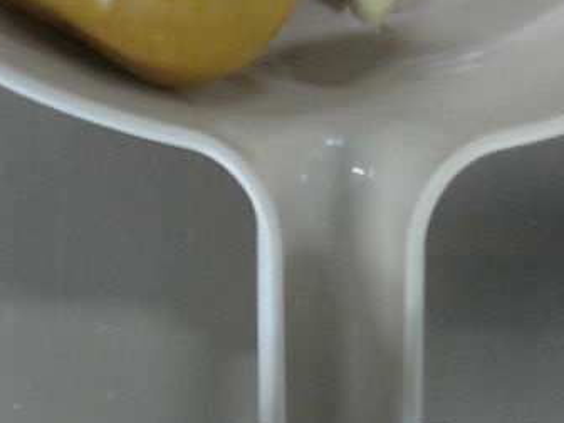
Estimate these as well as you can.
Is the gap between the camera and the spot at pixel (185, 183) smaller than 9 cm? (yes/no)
no
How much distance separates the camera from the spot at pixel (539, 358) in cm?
22.4
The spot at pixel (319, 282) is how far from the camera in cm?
15.1
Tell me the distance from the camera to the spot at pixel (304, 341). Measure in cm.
15.0
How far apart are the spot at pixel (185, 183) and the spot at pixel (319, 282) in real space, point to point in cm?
7.3
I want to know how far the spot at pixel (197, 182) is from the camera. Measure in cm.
21.2
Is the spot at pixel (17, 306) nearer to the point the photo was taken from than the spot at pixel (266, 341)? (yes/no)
no
